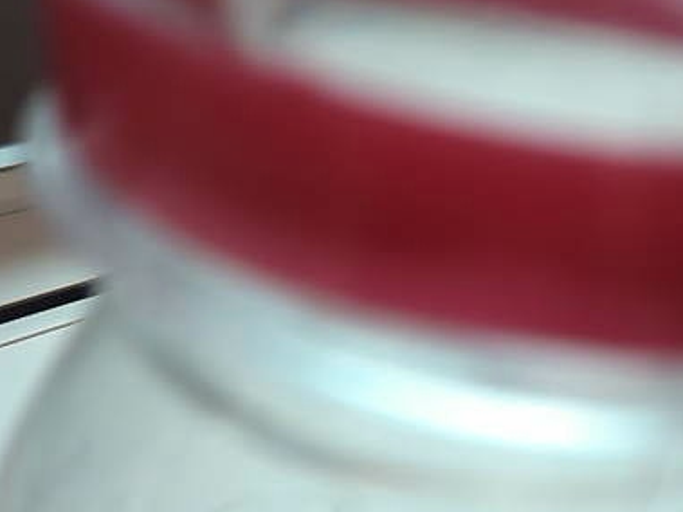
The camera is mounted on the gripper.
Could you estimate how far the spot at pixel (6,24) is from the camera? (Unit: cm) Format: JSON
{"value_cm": 46}

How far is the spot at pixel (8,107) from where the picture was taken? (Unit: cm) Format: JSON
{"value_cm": 49}

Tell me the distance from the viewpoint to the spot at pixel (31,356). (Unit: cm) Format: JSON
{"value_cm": 39}

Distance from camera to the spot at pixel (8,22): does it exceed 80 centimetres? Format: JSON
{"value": false}

